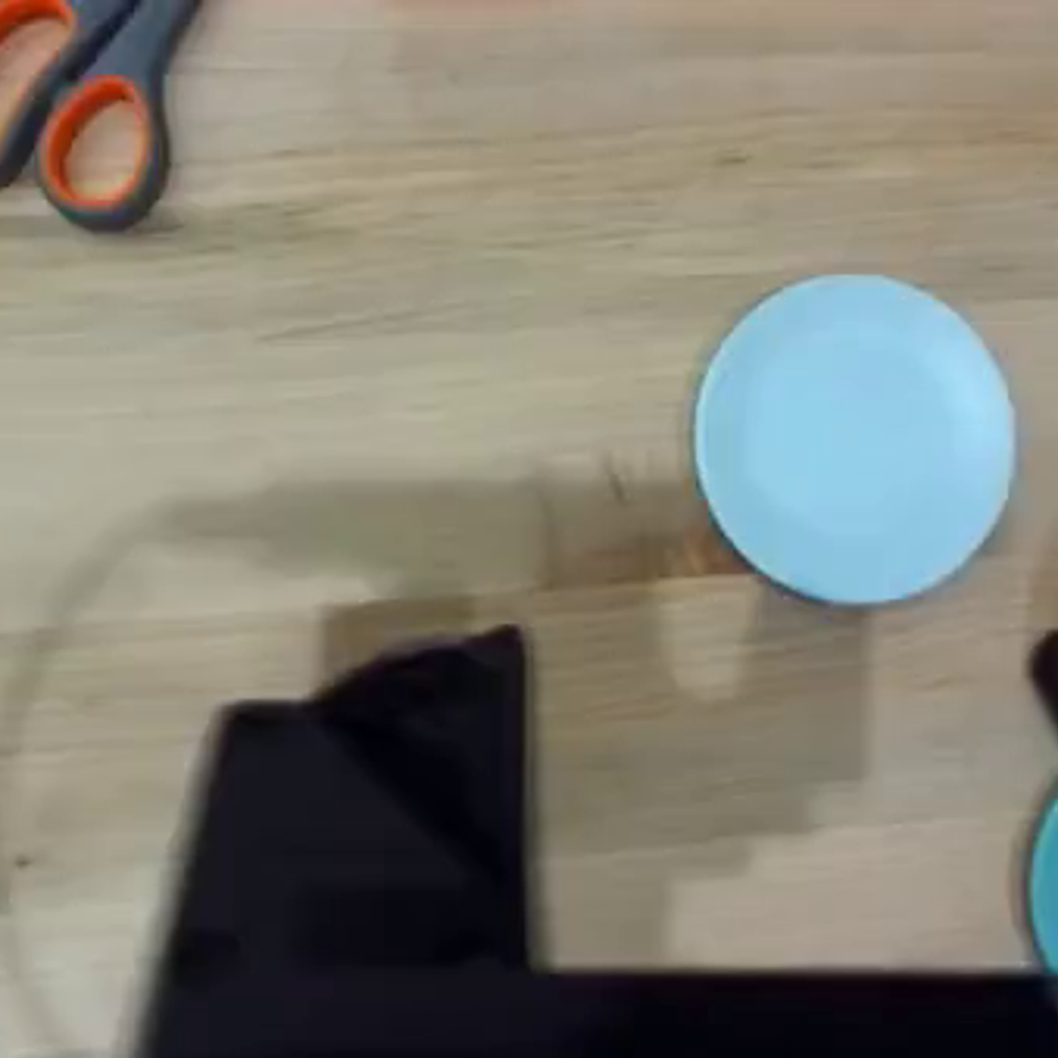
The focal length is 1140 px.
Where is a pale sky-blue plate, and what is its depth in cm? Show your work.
Pixel: (856, 404)
Edges: (853, 276), (853, 603)
Apparent span = 603 − 276 = 327 px
Physical span ≈ 11.5 cm
Depth = focal length × physical span / apparent span = 1140 × 11.5 / 327 = 40.1 cm
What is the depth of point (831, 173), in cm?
40.6
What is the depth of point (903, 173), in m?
0.409
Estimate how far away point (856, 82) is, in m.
0.408
